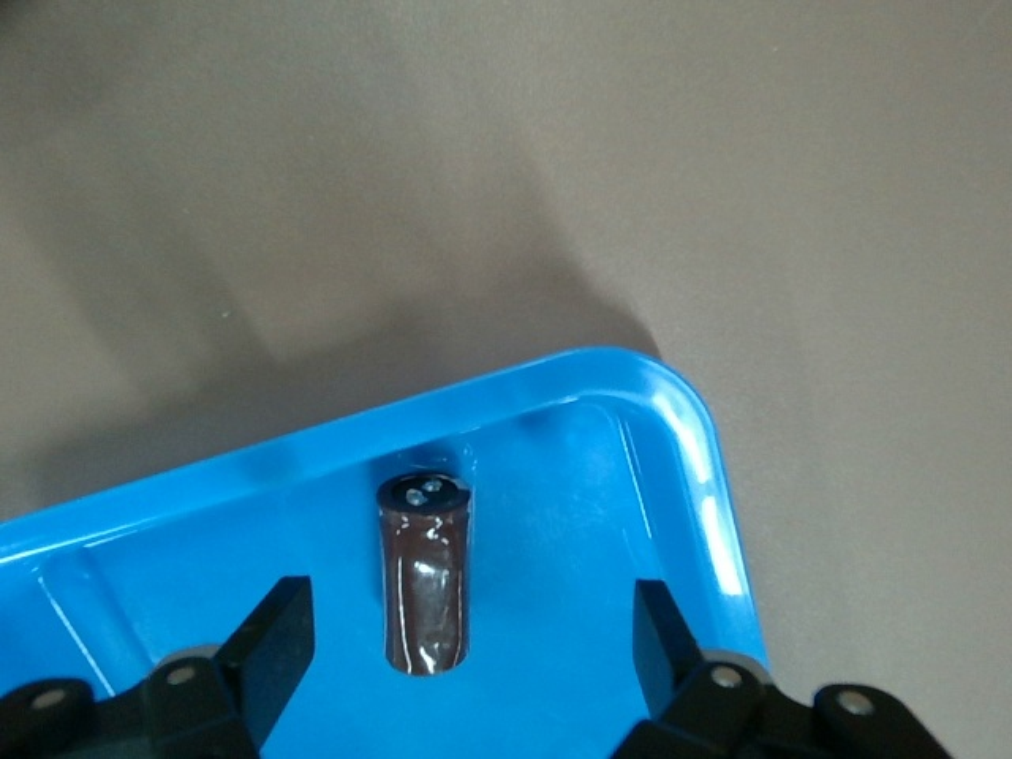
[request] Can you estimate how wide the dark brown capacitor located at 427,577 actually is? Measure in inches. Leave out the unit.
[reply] 1.0
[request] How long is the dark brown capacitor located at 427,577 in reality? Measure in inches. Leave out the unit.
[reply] 2.6
